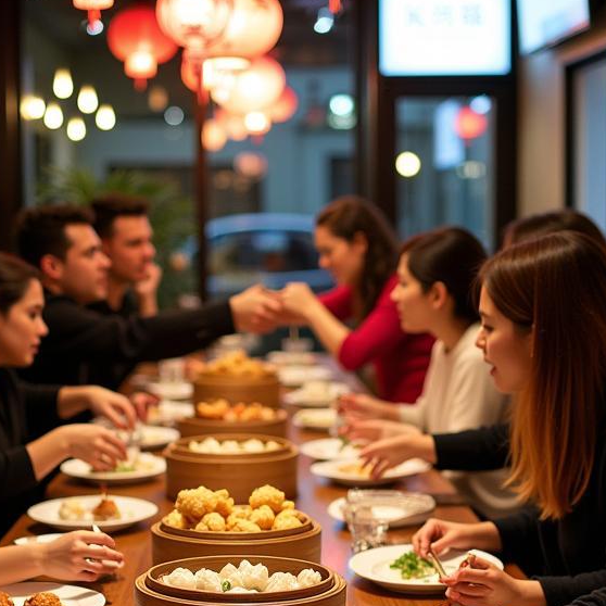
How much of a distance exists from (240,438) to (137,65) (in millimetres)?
3633

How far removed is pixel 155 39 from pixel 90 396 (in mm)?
3174

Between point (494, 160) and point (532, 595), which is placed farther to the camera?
point (494, 160)

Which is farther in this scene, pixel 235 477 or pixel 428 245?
pixel 428 245

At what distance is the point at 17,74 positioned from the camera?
8.12 m

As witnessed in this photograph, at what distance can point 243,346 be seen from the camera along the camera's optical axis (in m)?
6.94

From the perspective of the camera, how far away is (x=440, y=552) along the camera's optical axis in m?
2.36

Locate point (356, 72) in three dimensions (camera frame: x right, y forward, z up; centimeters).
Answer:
(35, 841, 150)

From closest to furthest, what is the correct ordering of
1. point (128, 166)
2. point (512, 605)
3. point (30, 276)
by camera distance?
point (512, 605), point (30, 276), point (128, 166)

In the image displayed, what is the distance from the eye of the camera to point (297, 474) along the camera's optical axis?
10.5 ft

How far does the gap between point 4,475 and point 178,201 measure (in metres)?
5.87

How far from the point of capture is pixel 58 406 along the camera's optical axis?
13.0 feet

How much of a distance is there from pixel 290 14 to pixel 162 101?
1.32m

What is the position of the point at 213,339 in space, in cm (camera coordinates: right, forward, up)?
(-33, 463, -13)

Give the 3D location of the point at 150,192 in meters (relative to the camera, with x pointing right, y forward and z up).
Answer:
(-1.06, 8.79, 0.76)

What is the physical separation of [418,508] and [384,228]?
2.94m

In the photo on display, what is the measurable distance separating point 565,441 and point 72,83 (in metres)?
7.72

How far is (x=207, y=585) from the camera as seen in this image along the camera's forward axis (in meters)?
1.79

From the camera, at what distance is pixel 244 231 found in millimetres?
9127

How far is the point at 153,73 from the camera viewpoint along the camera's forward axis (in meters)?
6.78

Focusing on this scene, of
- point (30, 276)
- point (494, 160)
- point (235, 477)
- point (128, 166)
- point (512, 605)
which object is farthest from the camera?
point (128, 166)

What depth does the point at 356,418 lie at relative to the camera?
13.4 feet
